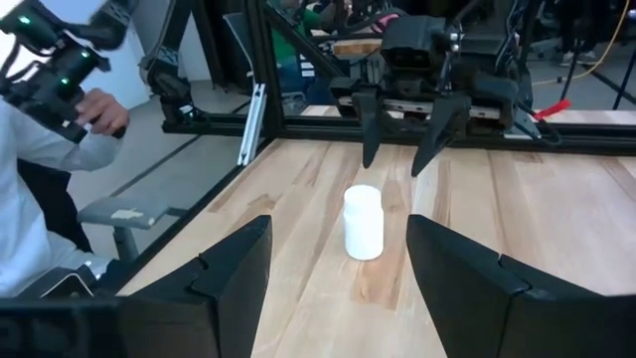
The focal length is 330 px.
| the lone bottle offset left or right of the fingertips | 34 millimeters right |
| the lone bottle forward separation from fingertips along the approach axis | 181 millimeters |
